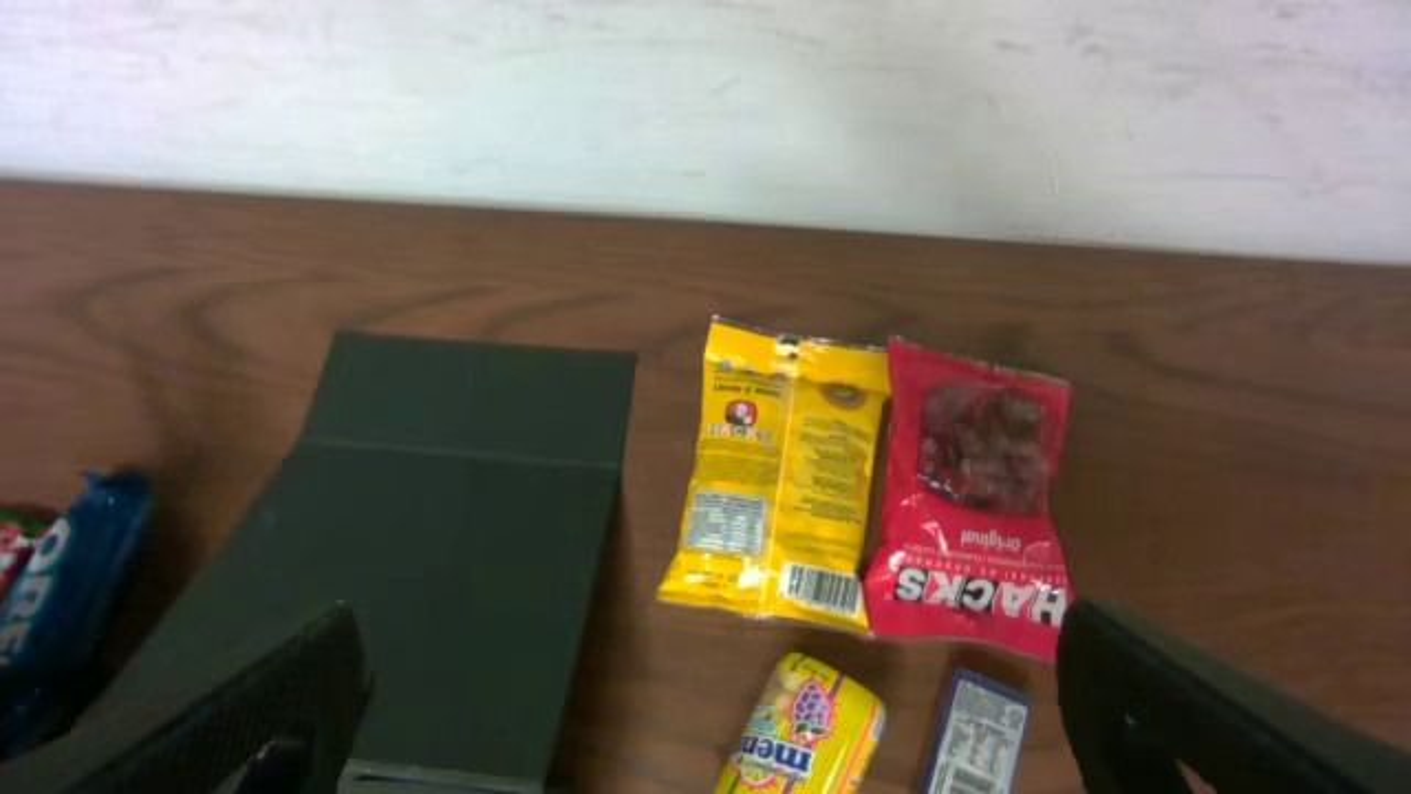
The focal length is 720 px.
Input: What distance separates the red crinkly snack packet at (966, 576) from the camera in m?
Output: 0.373 meters
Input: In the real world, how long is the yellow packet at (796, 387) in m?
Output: 0.170 meters
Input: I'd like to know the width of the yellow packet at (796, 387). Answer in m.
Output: 0.095 meters
